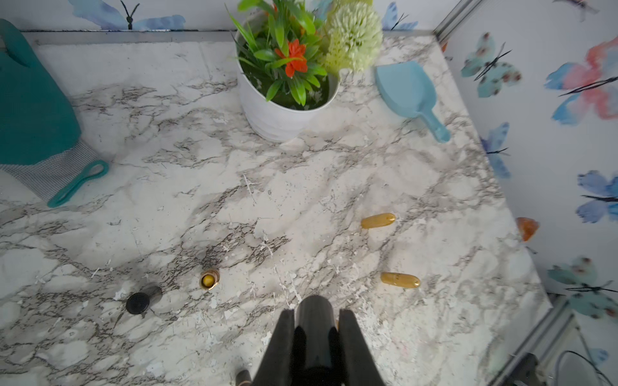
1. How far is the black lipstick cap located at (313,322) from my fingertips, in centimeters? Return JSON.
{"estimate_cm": 1.0}
